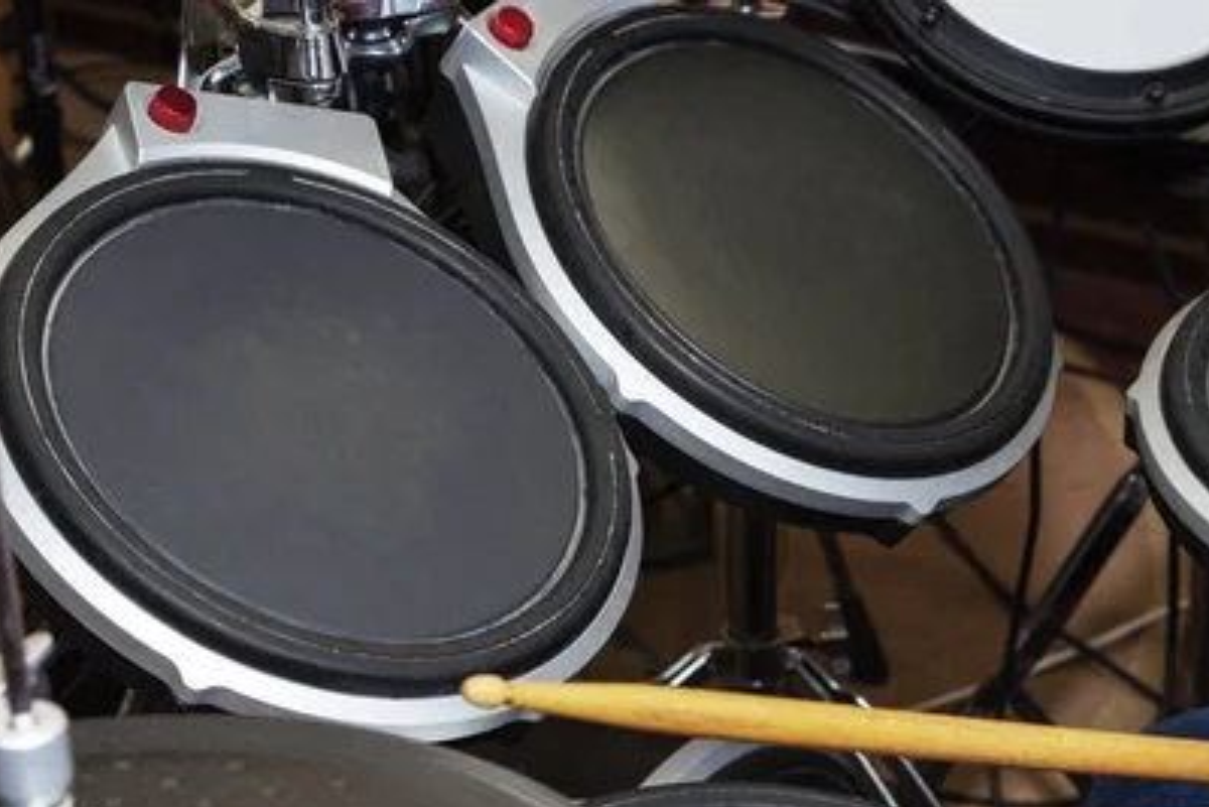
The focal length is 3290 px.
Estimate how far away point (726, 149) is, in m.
1.466
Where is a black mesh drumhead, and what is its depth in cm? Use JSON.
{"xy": [306, 427], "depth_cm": 126.8}
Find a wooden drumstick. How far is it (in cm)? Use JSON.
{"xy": [917, 732], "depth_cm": 105.5}
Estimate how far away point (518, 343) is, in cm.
133.4
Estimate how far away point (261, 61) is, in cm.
139.6
